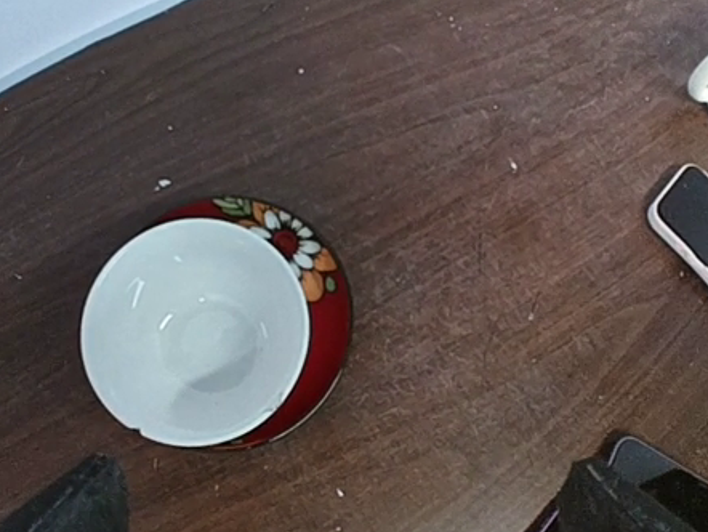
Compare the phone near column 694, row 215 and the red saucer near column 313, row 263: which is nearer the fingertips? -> That's the red saucer.
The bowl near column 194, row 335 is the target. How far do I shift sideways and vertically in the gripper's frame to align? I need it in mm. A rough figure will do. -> The sideways and vertical offset from the gripper's axis to the bowl near column 194, row 335 is 86 millimeters to the left and 98 millimeters down.
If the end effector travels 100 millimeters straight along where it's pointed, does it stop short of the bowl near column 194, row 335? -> Yep.
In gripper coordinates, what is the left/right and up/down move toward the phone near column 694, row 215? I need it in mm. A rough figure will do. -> To line the gripper up with the phone near column 694, row 215 in its own frame, it should move 264 millimeters to the right and 56 millimeters down.
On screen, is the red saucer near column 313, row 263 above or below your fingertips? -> In the frame, the red saucer near column 313, row 263 is above the fingertips.
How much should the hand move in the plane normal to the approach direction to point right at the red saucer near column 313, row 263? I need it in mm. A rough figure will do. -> It's 20 millimeters to the left and 76 millimeters down in the gripper's frame.
